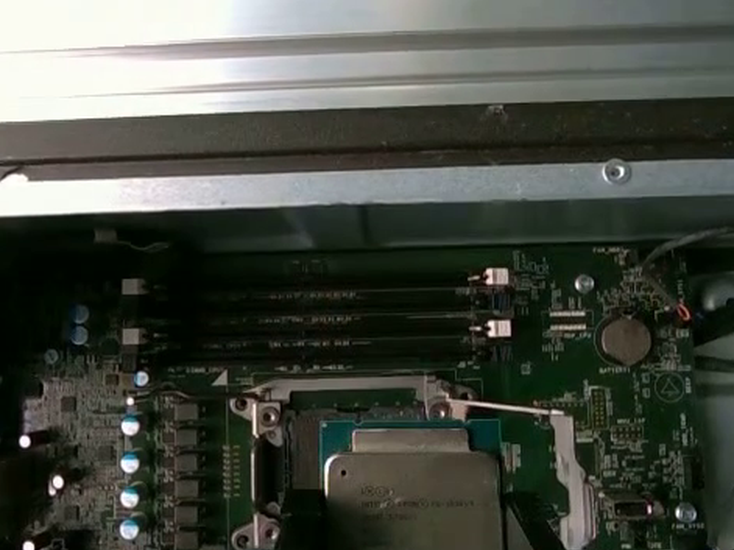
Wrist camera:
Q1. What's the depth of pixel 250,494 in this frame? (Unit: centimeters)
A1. Approximately 25.8 centimeters.

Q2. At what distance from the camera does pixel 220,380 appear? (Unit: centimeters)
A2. I'd estimate 26.3 centimeters.

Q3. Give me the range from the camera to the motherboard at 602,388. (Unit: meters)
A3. The depth is 0.257 meters.

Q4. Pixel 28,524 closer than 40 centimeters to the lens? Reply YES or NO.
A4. YES

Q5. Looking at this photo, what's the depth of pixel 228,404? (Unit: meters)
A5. That's 0.262 meters.

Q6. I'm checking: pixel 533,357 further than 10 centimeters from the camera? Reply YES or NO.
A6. YES

